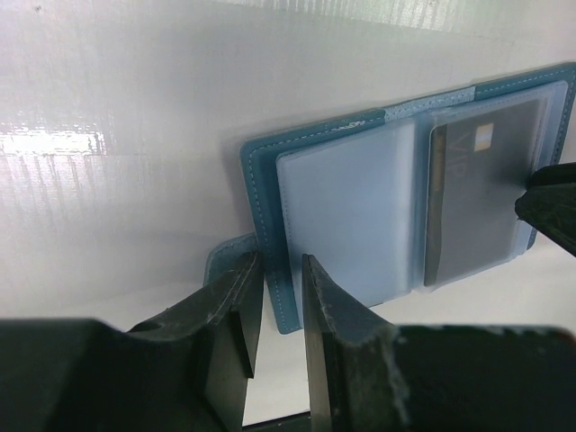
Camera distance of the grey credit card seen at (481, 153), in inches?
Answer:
Somewhere near 6.0in.
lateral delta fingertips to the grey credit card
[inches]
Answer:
About 3.4in to the right, I think.
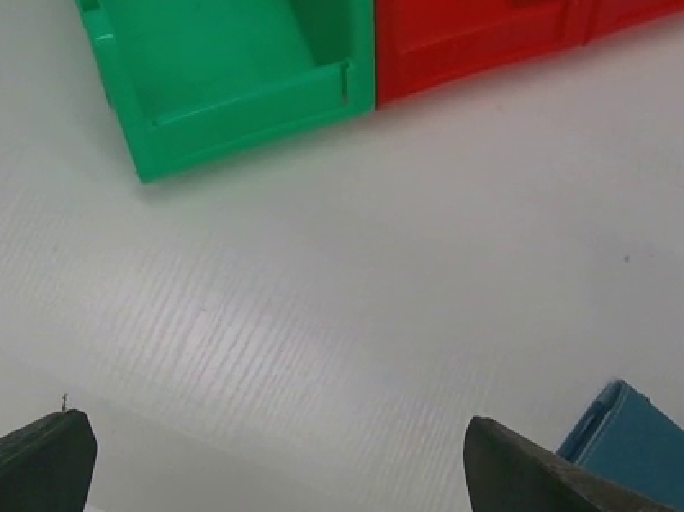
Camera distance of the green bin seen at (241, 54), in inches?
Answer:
Somewhere near 13.2in.
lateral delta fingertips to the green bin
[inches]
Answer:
About 1.1in to the left, I think.
